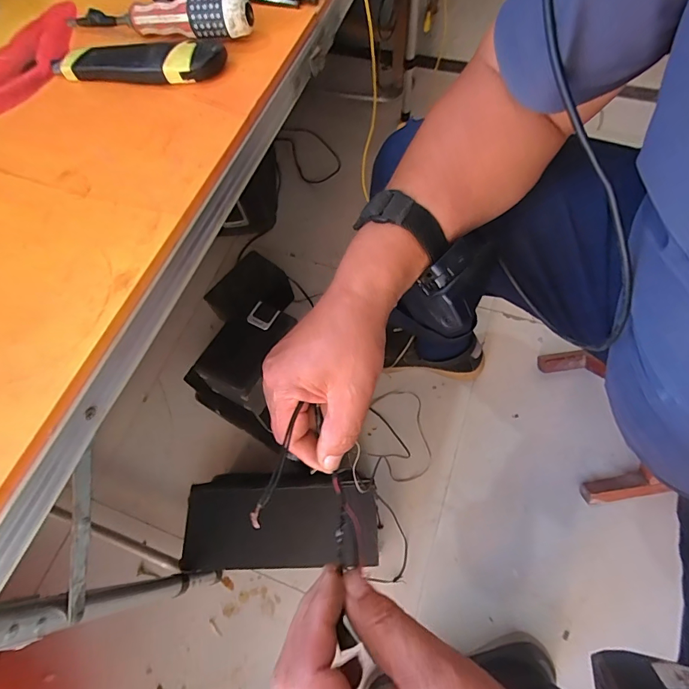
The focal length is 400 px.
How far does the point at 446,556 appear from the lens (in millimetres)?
648

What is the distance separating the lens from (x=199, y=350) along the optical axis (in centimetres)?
81.1

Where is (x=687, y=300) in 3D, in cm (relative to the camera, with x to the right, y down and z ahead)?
(18.6, -2.4, 21.5)

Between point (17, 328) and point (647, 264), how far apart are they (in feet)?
1.289

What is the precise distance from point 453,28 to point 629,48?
1.440 meters

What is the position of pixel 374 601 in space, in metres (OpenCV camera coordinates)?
(0.015, 0.127, 0.197)

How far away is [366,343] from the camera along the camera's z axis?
0.258 m

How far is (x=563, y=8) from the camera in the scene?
0.211 m

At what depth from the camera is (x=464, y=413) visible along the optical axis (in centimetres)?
74.6

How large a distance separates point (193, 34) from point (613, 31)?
1.077 feet

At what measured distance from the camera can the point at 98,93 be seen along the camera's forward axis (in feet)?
1.122

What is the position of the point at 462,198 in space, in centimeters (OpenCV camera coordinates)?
(8.4, -10.4, 28.2)

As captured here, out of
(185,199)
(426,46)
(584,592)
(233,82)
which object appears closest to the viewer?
(185,199)

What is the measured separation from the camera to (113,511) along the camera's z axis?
2.273ft

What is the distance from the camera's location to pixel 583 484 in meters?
0.669

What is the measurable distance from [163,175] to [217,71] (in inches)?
4.67

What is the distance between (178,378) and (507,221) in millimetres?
672

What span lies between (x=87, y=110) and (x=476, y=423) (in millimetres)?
701

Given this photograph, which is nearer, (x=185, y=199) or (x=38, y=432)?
(x=38, y=432)

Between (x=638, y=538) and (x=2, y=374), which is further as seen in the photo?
(x=638, y=538)

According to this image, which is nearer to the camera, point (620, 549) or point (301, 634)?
point (301, 634)

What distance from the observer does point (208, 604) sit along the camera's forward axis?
63.6cm

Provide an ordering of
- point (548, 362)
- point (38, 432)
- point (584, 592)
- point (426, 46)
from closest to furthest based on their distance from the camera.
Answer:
point (38, 432), point (584, 592), point (548, 362), point (426, 46)
